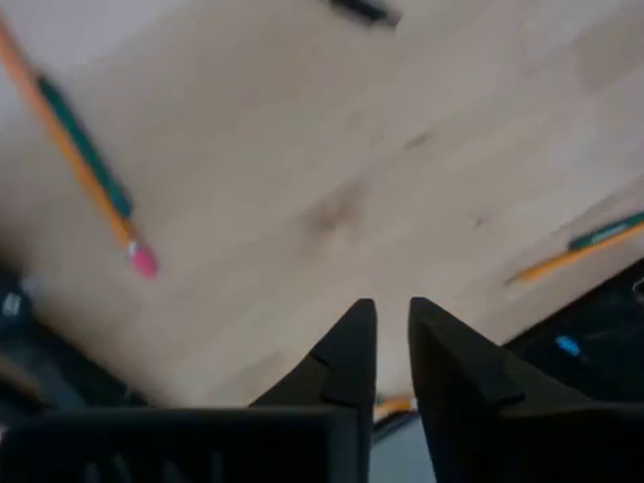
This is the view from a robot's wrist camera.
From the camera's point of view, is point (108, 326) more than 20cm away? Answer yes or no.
Yes.
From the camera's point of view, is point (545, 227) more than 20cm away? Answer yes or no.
Yes.
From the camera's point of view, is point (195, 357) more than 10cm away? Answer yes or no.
Yes.
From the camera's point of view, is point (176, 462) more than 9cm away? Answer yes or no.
No.
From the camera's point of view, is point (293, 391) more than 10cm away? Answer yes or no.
No.
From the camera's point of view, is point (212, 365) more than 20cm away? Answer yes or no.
Yes.
